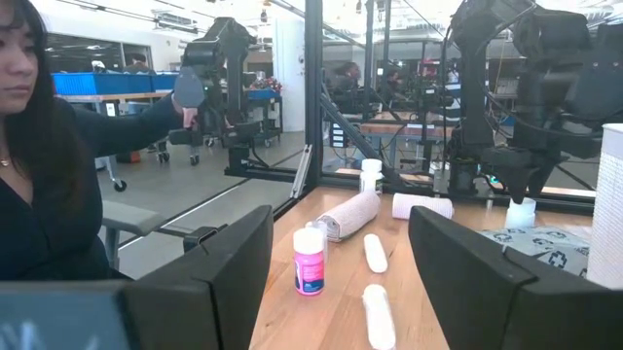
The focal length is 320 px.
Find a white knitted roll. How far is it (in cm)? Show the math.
Position in the image: (345, 219)
Endpoints: (345, 202), (359, 229)
Span in pixels = √((359 − 345)² + (229 − 202)²) = 30 px
Physical span ≈ 5.1 cm
Distance = focal length × physical span / span in pixels = 320 × 5.1 / 30 = 54.4 cm
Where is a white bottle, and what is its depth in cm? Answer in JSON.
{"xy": [371, 178], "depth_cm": 68.2}
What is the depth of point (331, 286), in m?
0.410
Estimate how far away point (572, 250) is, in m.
0.403
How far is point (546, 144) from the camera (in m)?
0.447
